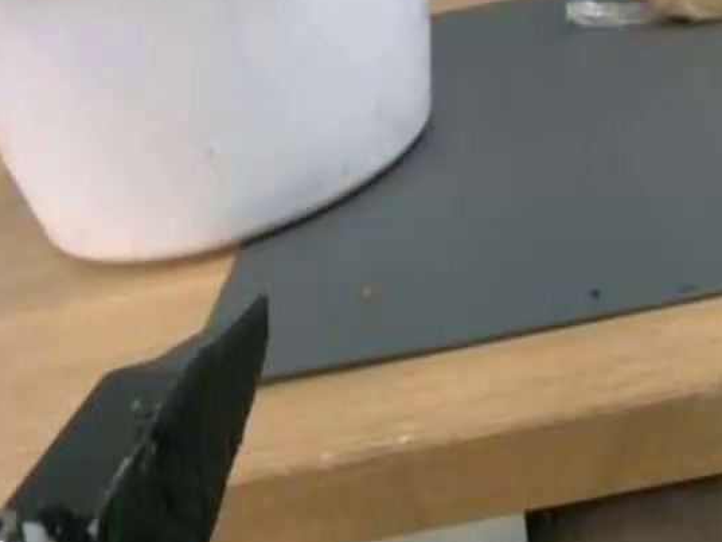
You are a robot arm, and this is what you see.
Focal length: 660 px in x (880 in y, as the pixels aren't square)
[request] How far back from the lens is the spot at pixel (118, 503) in cm?
[reply] 8.4 cm
[request] How far back from the lens is the spot at pixel (324, 331) in cm?
[reply] 20.7 cm
[request] How far back from the lens is the spot at pixel (308, 77) in cm?
[reply] 25.0 cm
[request] How far back from the lens is the spot at pixel (4, 182) in cm?
[reply] 43.2 cm
